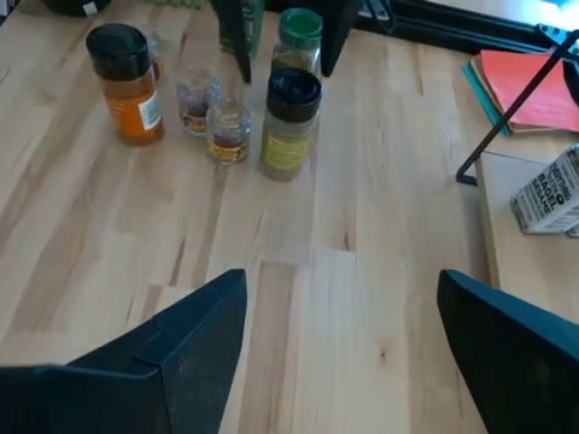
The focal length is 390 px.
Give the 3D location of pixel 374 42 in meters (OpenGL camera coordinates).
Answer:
(0.116, 0.238, -0.527)

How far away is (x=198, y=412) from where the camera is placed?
74mm

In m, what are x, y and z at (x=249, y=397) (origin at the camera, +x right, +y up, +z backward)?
(-0.030, -0.135, -0.290)

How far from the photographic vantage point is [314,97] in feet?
1.009

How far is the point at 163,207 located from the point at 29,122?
6.36 inches

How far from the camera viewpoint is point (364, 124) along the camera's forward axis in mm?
447

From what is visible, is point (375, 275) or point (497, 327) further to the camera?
point (375, 275)

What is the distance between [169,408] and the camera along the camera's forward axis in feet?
0.204

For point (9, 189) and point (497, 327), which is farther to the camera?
point (9, 189)

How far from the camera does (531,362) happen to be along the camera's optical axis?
0.216 ft

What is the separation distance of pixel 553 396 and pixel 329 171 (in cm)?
35.4

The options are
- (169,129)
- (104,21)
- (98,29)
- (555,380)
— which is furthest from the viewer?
(104,21)

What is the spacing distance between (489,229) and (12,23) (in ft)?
1.803

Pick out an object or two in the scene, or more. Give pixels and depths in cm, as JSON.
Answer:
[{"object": "green-lidded jar", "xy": [299, 30], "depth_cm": 34.4}, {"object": "black-lidded jar", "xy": [290, 121], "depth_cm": 31.8}, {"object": "orange jar", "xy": [126, 82], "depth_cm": 31.9}]

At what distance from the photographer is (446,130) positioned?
0.462 metres

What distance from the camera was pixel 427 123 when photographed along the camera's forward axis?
18.24 inches

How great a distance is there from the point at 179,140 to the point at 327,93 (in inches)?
7.23

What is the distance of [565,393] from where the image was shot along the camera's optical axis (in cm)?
5.8
